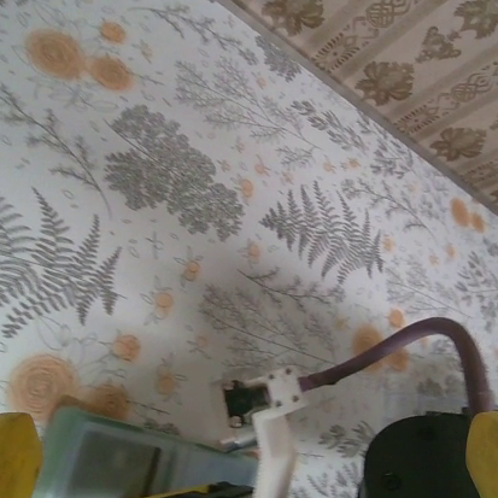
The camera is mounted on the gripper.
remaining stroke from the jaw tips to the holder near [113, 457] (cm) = 14
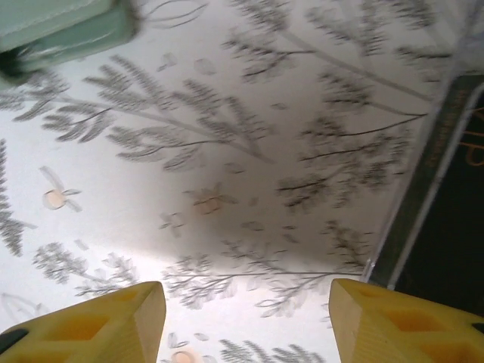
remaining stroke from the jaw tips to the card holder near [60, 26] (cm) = 4
